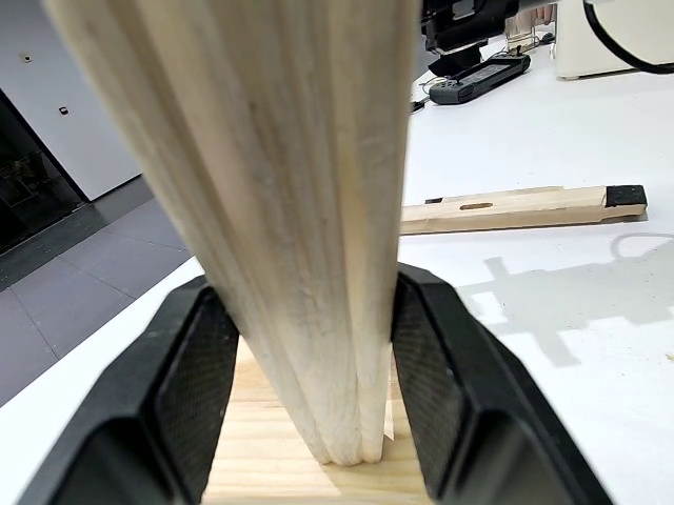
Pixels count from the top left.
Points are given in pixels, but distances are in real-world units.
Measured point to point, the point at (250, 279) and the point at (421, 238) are 12 inches apart.
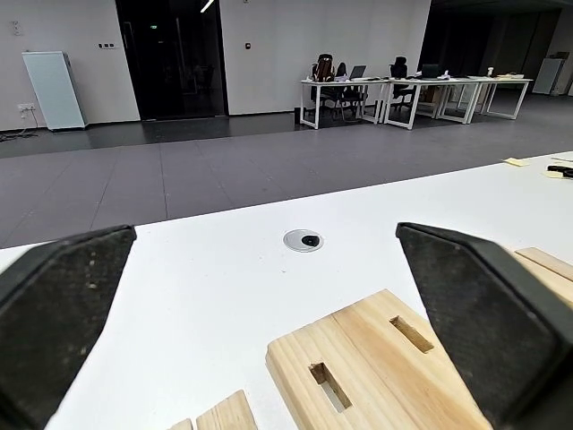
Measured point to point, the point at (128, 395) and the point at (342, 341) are 7 inches apart.
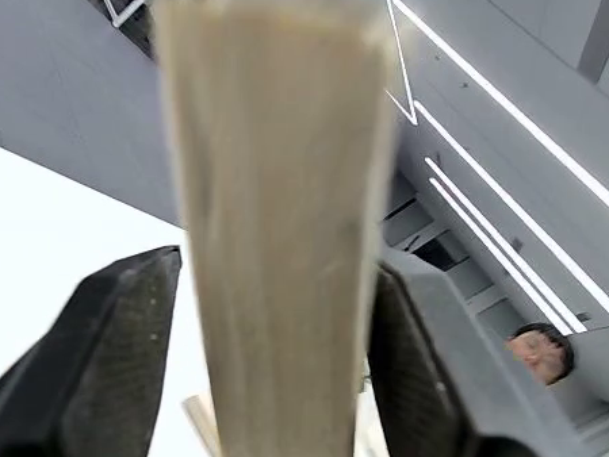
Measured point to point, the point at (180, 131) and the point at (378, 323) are 2 inches apart.
